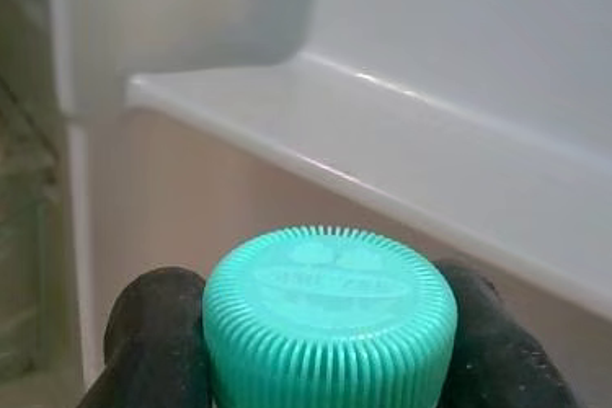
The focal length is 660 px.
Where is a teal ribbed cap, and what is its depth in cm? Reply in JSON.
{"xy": [330, 322], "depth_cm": 7.1}
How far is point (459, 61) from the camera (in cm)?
22.1
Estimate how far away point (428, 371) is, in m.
0.071
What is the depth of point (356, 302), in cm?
7.4
